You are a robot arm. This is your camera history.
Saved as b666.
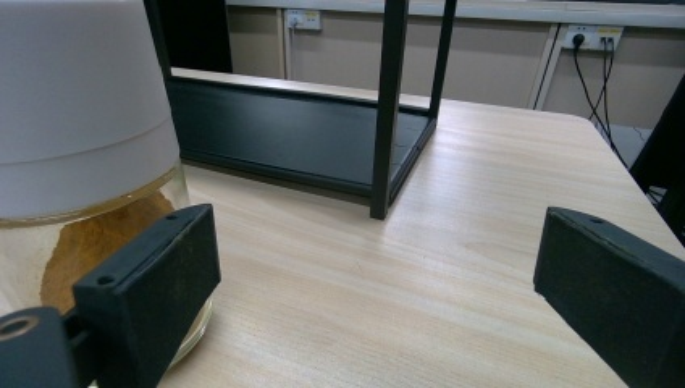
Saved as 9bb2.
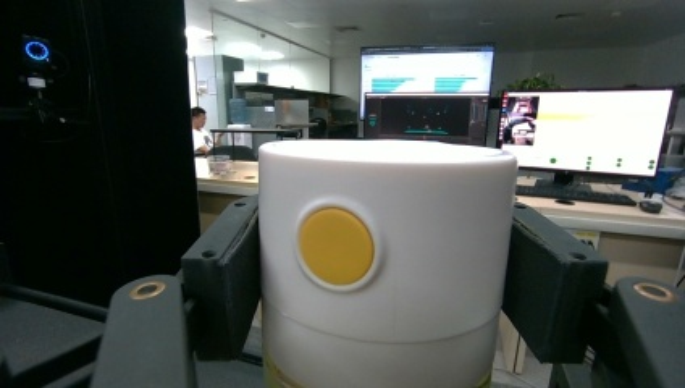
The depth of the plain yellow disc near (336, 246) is 6.5 centimetres.
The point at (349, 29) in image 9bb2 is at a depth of 507.4 centimetres.
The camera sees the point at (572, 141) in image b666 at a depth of 45.4 centimetres.
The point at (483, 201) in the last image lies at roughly 6.6 centimetres from the camera.
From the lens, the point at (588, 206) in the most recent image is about 138.5 centimetres away.
